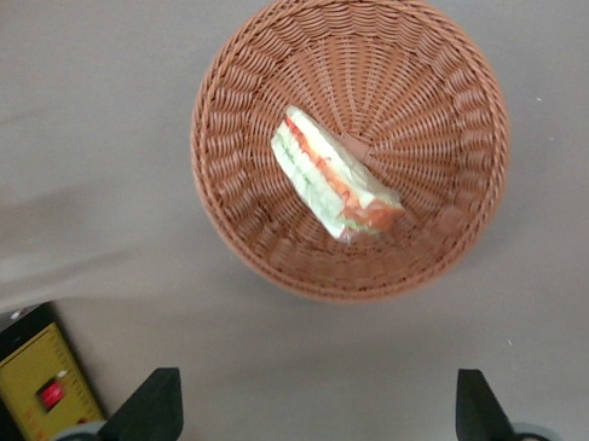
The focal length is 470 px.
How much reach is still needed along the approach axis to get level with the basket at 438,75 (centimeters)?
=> Something like 32.0cm.
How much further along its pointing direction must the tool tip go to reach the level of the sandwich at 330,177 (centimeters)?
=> 24.1cm along the approach axis.
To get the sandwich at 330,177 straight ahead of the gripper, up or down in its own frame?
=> Move up.
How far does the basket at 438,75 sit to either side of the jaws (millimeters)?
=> Roughly 92mm to the right.
